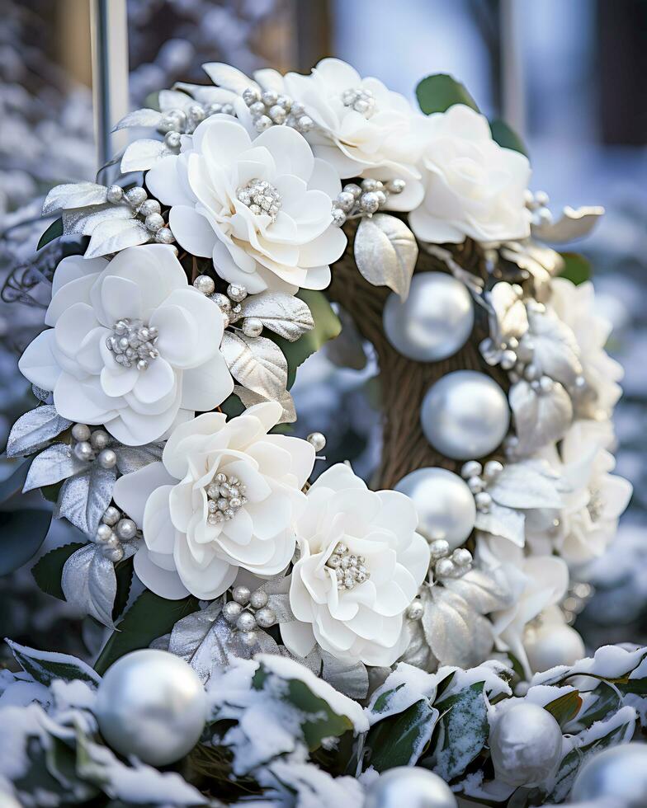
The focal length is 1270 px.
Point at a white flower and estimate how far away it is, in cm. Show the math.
Position in the image: (126, 317)
Edges: (50, 303), (227, 396)
Size in the image = √((227 - 50)² + (396 - 303)²) = 200 px
Actual size ≈ 11.6 cm
Depth = focal length × actual size / size in the image = 1270 × 11.6 / 200 = 73.7 cm
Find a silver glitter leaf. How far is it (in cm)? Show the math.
Position in the image: (386, 252)
Edges: (373, 216), (403, 299)
Size in the image = √((403 - 373)² + (299 - 216)²) = 88 px
Actual size ≈ 5.6 cm
Depth = focal length × actual size / size in the image = 1270 × 5.6 / 88 = 80.8 cm
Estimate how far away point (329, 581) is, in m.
0.744
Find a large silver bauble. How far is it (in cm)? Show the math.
Position in the image: (151, 707)
Edges: (128, 654), (175, 760)
Size in the image = √((175 - 128)² + (760 - 654)²) = 116 px
Actual size ≈ 5.9 cm
Depth = focal length × actual size / size in the image = 1270 × 5.9 / 116 = 64.6 cm
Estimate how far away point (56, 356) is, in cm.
74.4
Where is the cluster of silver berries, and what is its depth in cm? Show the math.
Position in the image: (276, 110)
Edges: (243, 98), (314, 124)
Size in the image = √((314 - 243)² + (124 - 98)²) = 76 px
Actual size ≈ 4.7 cm
Depth = focal length × actual size / size in the image = 1270 × 4.7 / 76 = 78.5 cm
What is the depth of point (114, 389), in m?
0.730
